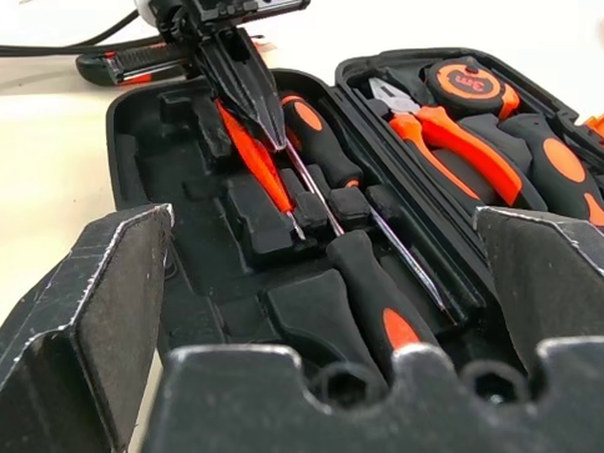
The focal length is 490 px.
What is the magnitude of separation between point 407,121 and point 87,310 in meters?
0.26

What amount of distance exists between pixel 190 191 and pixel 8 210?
95 mm

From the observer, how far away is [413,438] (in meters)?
0.04

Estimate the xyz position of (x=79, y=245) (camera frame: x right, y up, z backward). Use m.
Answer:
(-0.033, -0.003, -0.073)

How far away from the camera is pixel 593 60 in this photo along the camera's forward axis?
1.529 feet

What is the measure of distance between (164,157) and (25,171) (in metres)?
0.08

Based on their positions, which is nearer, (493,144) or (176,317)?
(176,317)

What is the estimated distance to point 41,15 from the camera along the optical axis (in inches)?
15.83

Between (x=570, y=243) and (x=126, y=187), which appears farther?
(x=126, y=187)

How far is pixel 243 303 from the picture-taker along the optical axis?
20.9 cm

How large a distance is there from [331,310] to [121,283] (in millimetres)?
136

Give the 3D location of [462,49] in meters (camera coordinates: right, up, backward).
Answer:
(0.124, 0.136, -0.374)

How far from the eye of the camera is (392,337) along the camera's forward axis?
19.4cm

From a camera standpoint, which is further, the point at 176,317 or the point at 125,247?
the point at 176,317

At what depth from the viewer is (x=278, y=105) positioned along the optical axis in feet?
0.89

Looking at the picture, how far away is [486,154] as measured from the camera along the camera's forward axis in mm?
282

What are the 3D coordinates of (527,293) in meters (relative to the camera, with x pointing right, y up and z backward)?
(0.038, -0.011, -0.084)

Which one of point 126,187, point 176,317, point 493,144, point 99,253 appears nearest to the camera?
point 99,253

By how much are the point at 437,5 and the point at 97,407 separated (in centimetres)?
55.0

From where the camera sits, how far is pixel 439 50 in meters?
0.37

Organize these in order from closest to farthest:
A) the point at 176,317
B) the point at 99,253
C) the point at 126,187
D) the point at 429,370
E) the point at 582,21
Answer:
the point at 429,370
the point at 99,253
the point at 176,317
the point at 126,187
the point at 582,21

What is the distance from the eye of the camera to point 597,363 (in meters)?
0.05

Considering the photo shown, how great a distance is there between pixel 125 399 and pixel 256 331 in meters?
0.13
